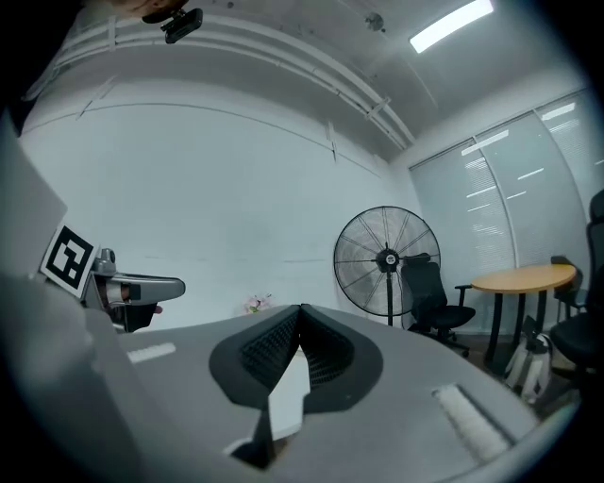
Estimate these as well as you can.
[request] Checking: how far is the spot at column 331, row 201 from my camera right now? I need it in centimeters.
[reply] 112.3cm
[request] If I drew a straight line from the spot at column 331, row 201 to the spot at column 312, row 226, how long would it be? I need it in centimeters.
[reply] 31.1cm
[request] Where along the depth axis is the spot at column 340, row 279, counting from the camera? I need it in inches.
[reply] 37.9in
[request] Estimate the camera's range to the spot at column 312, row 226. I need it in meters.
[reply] 0.978m
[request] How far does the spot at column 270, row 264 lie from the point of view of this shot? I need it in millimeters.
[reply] 777mm
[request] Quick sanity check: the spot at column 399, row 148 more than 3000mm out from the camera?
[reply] no
